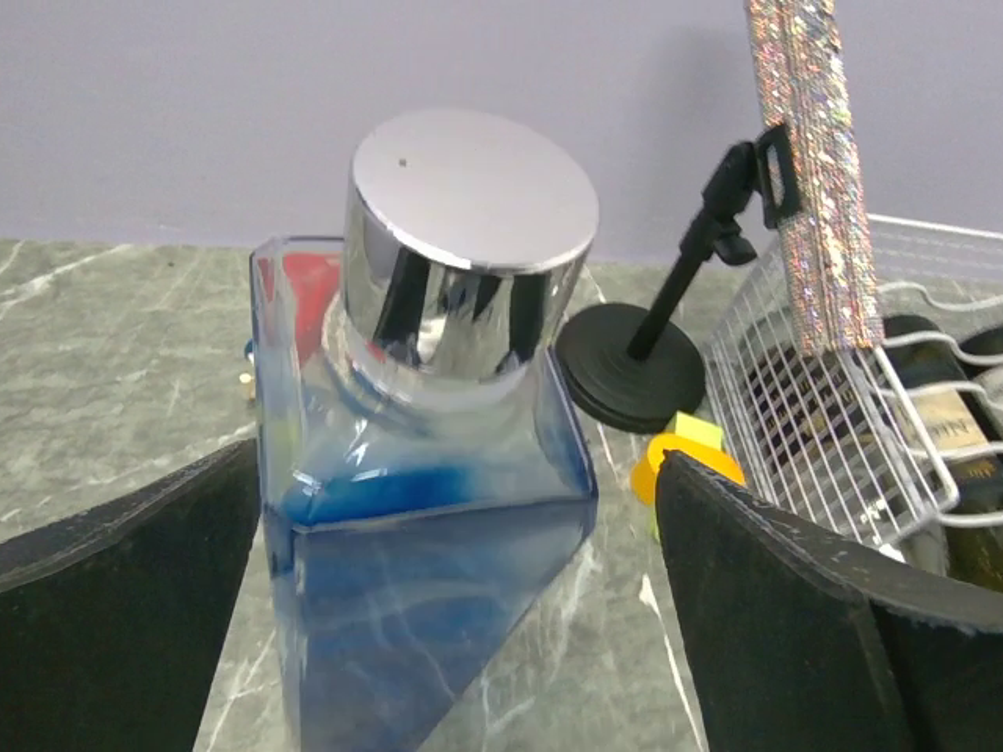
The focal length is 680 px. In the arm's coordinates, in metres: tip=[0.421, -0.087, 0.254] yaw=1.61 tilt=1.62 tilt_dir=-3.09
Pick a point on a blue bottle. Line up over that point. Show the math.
Blue bottle: pixel (430, 486)
Spot straight below the gripper: (458, 459)
Offset right in the image ≈ -0.008 m
Offset up in the image ≈ -0.027 m
Image right, in the arm's axes = (cos(yaw), sin(yaw)) = (cos(1.61), sin(1.61)) = (-0.039, 0.999)
Image up, in the arm's axes = (-sin(yaw), cos(yaw)) = (-0.999, -0.039)
Move = offset right × image right + offset up × image up = -0.008 × (-0.039, 0.999) + (-0.027) × (-0.999, -0.039) = (0.027, -0.007) m
Target = tip + move = (0.421, -0.087) + (0.027, -0.007) = (0.448, -0.094) m
Distance to move = √(0.027² + (-0.007)²) = 0.028 m
Lined up before moving (within 0.02 m)? 0.028 ≥ 0.02, so no
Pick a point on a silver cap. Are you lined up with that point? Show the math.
Silver cap: pixel (470, 227)
Spot straight below the gripper: (458, 459)
Offset right in the image ≈ -0.010 m
Offset up in the image ≈ -0.016 m (measured parallel to the ground, though from here the point appears above the landing spot)
Image right, in the arm's axes = (cos(yaw), sin(yaw)) = (cos(1.61), sin(1.61)) = (-0.039, 0.999)
Image up, in the arm's axes = (-sin(yaw), cos(yaw)) = (-0.999, -0.039)
Move = offset right × image right + offset up × image up = -0.010 × (-0.039, 0.999) + (-0.016) × (-0.999, -0.039) = (0.016, -0.009) m
Target = tip + move = (0.421, -0.087) + (0.016, -0.009) = (0.437, -0.096) m
Distance to move = √(0.016² + (-0.009)²) = 0.018 m
Lined up (within 0.02 m)? 0.018 < 0.02, so yes
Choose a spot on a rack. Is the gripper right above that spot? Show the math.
Rack: pixel (831, 445)
Spot straight below the gripper: (458, 459)
Offset right in the image ≈ 0.226 m
Offset up in the image ≈ 0.137 m
Image right, in the arm's axes = (cos(yaw), sin(yaw)) = (cos(1.61), sin(1.61)) = (-0.039, 0.999)
Image up, in the arm's axes = (-sin(yaw), cos(yaw)) = (-0.999, -0.039)
Move = offset right × image right + offset up × image up = 0.226 × (-0.039, 0.999) + 0.137 × (-0.999, -0.039) = (-0.146, 0.220) m
Target = tip + move = (0.421, -0.087) + (-0.146, 0.220) = (0.275, 0.133) m
Distance to move = √((-0.146)² + 0.220²) = 0.264 m
Lined up (within 0.02 m)? 0.264 ≥ 0.02, so no
